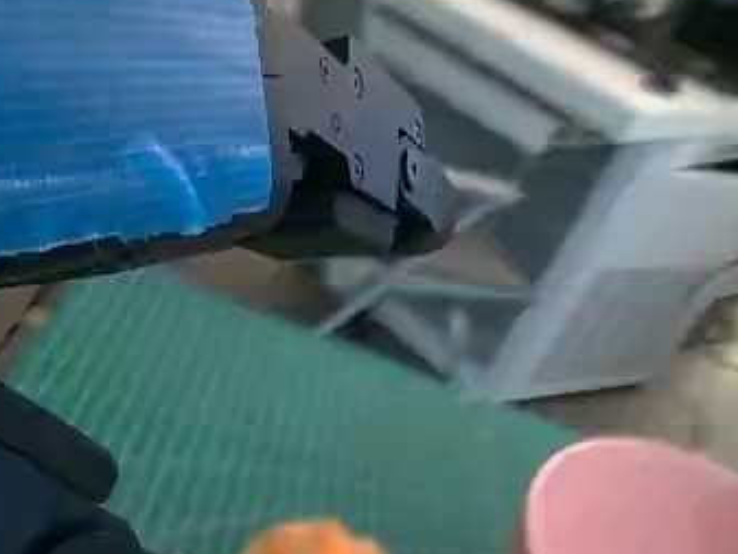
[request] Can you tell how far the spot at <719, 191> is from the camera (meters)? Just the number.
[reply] 1.62
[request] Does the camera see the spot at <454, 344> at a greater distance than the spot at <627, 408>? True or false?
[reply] False
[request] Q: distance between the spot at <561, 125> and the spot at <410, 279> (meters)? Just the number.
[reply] 0.32
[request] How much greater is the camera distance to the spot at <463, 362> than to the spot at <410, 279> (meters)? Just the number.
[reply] 0.25
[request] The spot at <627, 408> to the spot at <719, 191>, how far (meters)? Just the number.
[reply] 0.48
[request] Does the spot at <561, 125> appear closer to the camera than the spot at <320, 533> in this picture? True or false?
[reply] False
